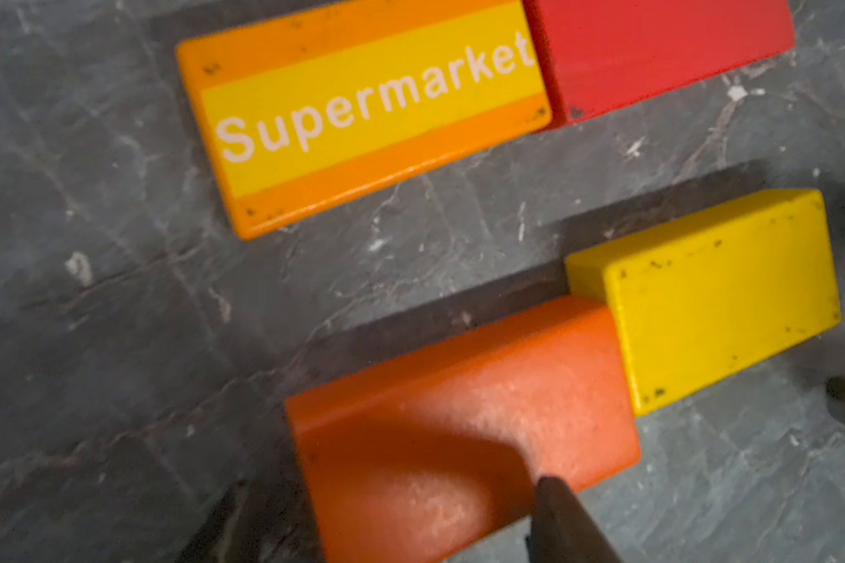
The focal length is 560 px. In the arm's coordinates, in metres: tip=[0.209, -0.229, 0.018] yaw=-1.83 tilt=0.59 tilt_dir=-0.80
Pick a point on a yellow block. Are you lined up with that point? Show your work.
Yellow block: at (709, 300)
Where the gripper would land: (390, 520)
Error right in the image ≈ 0.065 m
Error up in the image ≈ 0.032 m
Image right, in the arm's axes = (cos(yaw), sin(yaw)) = (cos(-1.83), sin(-1.83)) = (-0.256, -0.967)
Image up, in the arm's axes = (-sin(yaw), cos(yaw)) = (0.967, -0.256)
Move = error right × image right + error up × image up = 0.065 × (-0.256, -0.967) + 0.032 × (0.967, -0.256) = (0.014, -0.071) m
Goal = tip + move = (0.209, -0.229) + (0.014, -0.071) = (0.223, -0.300) m
Length of the move = √(0.014² + (-0.071)²) = 0.072 m
Lined up (within 0.02 m)? 0.072 ≥ 0.02, so no
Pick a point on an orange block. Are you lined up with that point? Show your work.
Orange block: at (458, 446)
Where the gripper would land: (390, 520)
Error right in the image ≈ 0.010 m
Error up in the image ≈ 0.012 m
Image right, in the arm's axes = (cos(yaw), sin(yaw)) = (cos(-1.83), sin(-1.83)) = (-0.256, -0.967)
Image up, in the arm's axes = (-sin(yaw), cos(yaw)) = (0.967, -0.256)
Move = error right × image right + error up × image up = 0.010 × (-0.256, -0.967) + 0.012 × (0.967, -0.256) = (0.009, -0.013) m
Goal = tip + move = (0.209, -0.229) + (0.009, -0.013) = (0.218, -0.242) m
Length of the move = √(0.009² + (-0.013)²) = 0.016 m
Lined up (within 0.02 m)? 0.016 < 0.02, so yes
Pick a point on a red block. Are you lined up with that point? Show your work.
Red block: at (659, 13)
Where the gripper would land: (390, 520)
Error right in the image ≈ 0.052 m
Error up in the image ≈ 0.084 m
Image right, in the arm's axes = (cos(yaw), sin(yaw)) = (cos(-1.83), sin(-1.83)) = (-0.256, -0.967)
Image up, in the arm's axes = (-sin(yaw), cos(yaw)) = (0.967, -0.256)
Move = error right × image right + error up × image up = 0.052 × (-0.256, -0.967) + 0.084 × (0.967, -0.256) = (0.068, -0.072) m
Goal = tip + move = (0.209, -0.229) + (0.068, -0.072) = (0.277, -0.301) m
Length of the move = √(0.068² + (-0.072)²) = 0.099 m
Lined up (within 0.02 m)? 0.099 ≥ 0.02, so no
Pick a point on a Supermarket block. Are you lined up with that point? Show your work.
Supermarket block: at (361, 98)
Where the gripper would land: (390, 520)
Error right in the image ≈ -0.007 m
Error up in the image ≈ 0.065 m
Image right, in the arm's axes = (cos(yaw), sin(yaw)) = (cos(-1.83), sin(-1.83)) = (-0.256, -0.967)
Image up, in the arm's axes = (-sin(yaw), cos(yaw)) = (0.967, -0.256)
Move = error right × image right + error up × image up = -0.007 × (-0.256, -0.967) + 0.065 × (0.967, -0.256) = (0.065, -0.010) m
Goal = tip + move = (0.209, -0.229) + (0.065, -0.010) = (0.274, -0.239) m
Length of the move = √(0.065² + (-0.010)²) = 0.066 m
Lined up (within 0.02 m)? 0.066 ≥ 0.02, so no
